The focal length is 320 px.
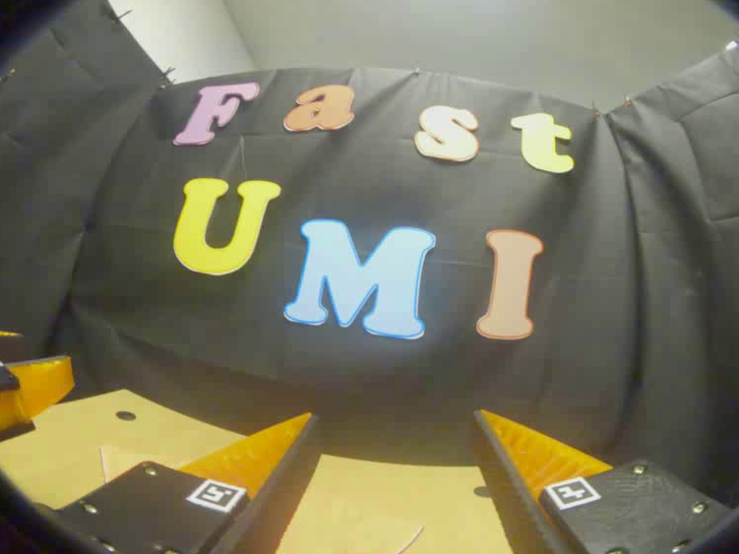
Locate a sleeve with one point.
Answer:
(380, 540)

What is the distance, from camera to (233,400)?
64.5cm

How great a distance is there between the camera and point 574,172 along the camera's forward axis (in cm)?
69.0

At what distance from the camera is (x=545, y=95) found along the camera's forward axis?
0.757 metres

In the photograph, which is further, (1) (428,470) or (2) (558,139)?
(2) (558,139)

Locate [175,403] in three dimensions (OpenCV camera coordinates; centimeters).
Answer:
(-50.8, 36.3, 63.9)

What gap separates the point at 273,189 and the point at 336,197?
17.0 centimetres

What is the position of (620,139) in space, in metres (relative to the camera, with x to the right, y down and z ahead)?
(0.779, -0.507, 0.669)

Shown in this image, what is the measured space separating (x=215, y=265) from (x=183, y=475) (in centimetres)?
72.7

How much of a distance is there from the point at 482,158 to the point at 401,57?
1.631 m

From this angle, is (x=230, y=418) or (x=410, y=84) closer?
(x=230, y=418)

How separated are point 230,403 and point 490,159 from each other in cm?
93.8

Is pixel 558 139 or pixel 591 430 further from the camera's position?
pixel 558 139

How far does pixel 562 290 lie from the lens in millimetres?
634

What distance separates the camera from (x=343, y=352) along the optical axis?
657 mm

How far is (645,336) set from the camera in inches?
21.35

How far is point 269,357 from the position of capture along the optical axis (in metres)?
0.664

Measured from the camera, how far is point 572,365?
0.595m
